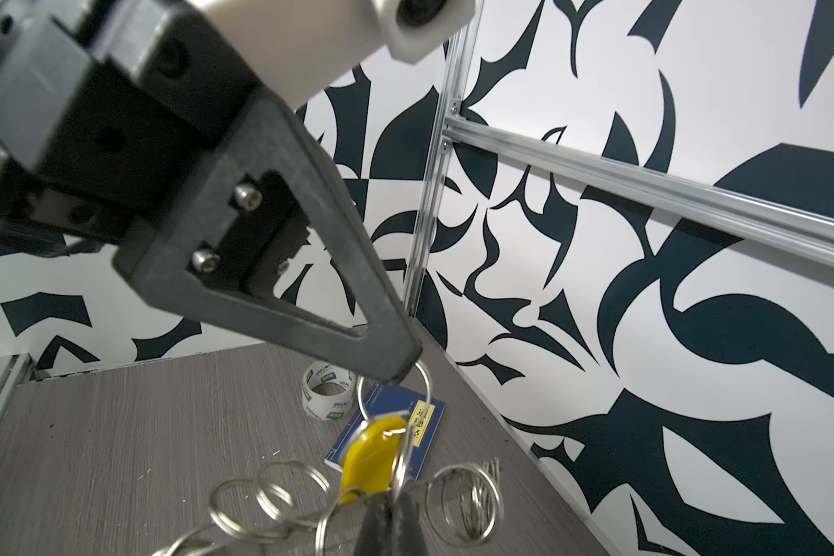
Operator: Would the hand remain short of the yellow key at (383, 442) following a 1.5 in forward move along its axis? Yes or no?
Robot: no
